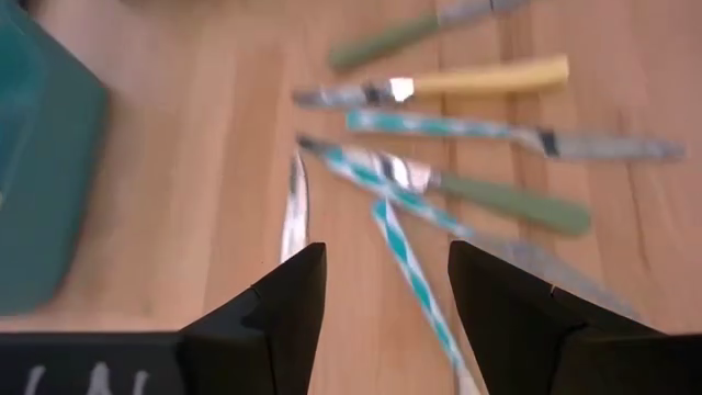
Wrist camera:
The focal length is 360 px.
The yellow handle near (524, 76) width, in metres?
0.02m
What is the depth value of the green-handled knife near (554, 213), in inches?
9in
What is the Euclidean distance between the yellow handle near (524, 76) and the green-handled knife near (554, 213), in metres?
0.11m
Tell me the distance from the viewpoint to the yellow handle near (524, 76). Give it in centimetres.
27cm
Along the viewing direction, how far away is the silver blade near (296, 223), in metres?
0.28m
